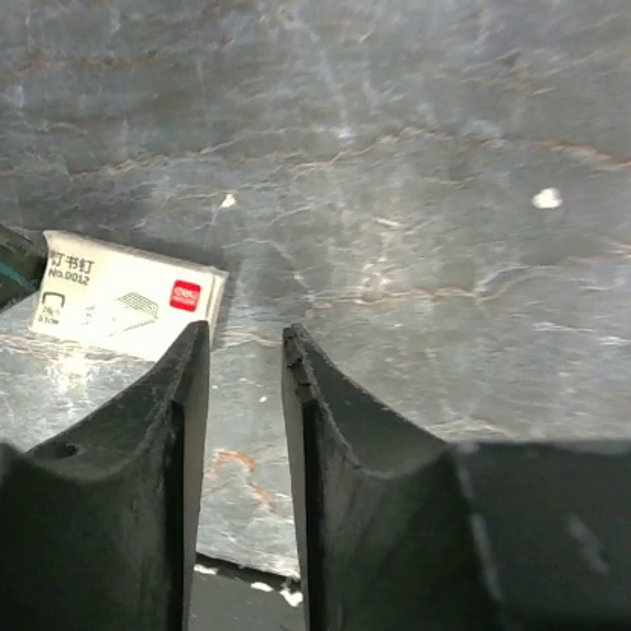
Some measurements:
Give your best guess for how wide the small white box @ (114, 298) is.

3.1 cm

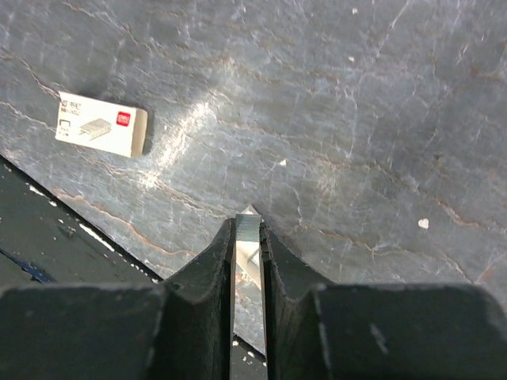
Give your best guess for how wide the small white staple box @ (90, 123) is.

3.0 cm

